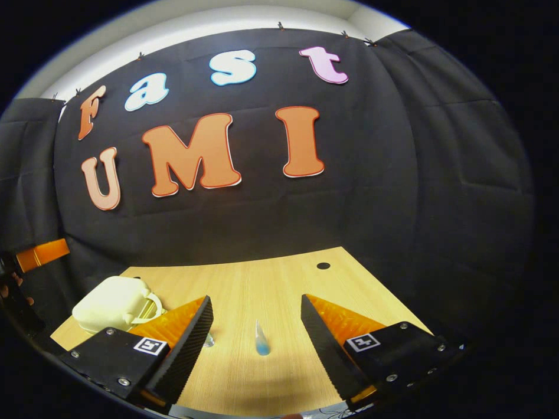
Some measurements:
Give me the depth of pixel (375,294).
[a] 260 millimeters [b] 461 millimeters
b
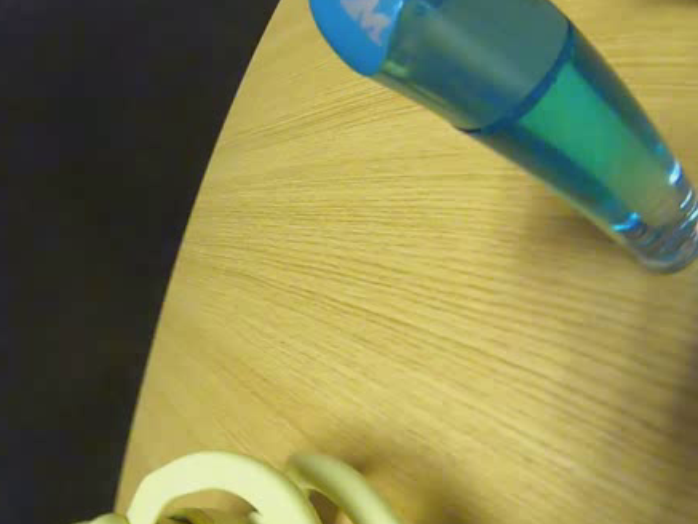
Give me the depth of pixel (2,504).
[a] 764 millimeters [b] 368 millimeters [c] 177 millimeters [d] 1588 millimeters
b
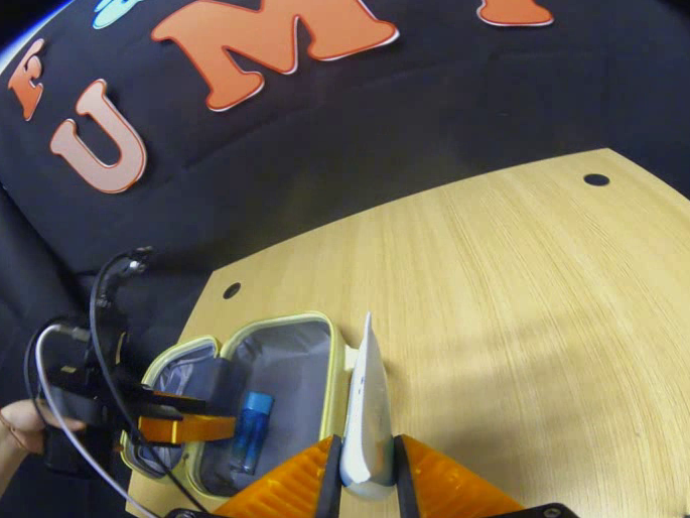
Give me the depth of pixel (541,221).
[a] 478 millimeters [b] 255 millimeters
a
